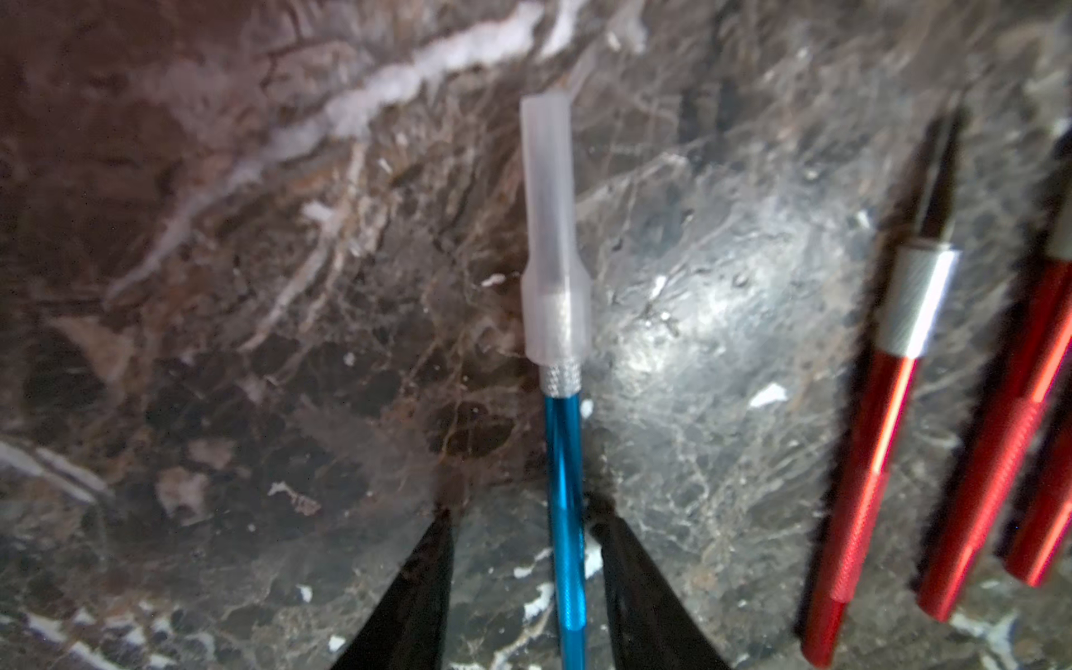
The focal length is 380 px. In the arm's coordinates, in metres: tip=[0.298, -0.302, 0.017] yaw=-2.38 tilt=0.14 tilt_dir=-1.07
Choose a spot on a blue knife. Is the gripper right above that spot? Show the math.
Blue knife: pixel (564, 493)
Where the gripper would land: (526, 529)
Offset right in the image: about 0.008 m
Offset up in the image: about 0.016 m
Image right, in the arm's axes = (cos(yaw), sin(yaw)) = (cos(-2.38), sin(-2.38)) = (-0.724, -0.690)
Image up, in the arm's axes = (-sin(yaw), cos(yaw)) = (0.690, -0.724)
Move = offset right * image right + offset up * image up = 0.008 * (-0.724, -0.690) + 0.016 * (0.690, -0.724) = (0.005, -0.017) m
New position = tip + move = (0.298, -0.302) + (0.005, -0.017) = (0.303, -0.319) m
Distance to move = sqrt(0.005^2 + (-0.017)^2) = 0.018 m
Lined up (within 0.02 m)? 0.018 < 0.02, so yes
